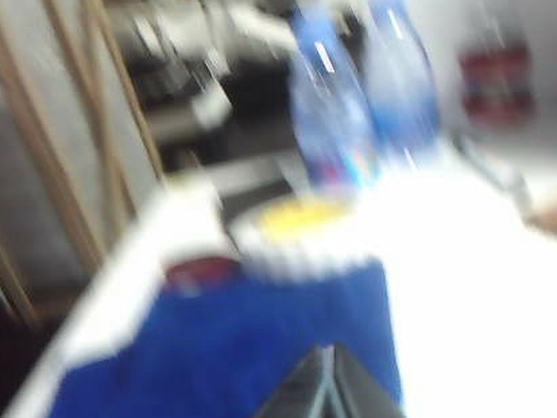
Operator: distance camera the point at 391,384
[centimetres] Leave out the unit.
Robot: 31.2
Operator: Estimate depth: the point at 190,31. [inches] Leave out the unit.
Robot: 154.4
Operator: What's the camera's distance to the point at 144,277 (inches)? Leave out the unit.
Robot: 20.7
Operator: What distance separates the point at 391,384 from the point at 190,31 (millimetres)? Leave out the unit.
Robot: 3856
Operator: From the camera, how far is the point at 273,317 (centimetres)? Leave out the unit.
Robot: 38.9
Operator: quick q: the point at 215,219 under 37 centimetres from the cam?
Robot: no
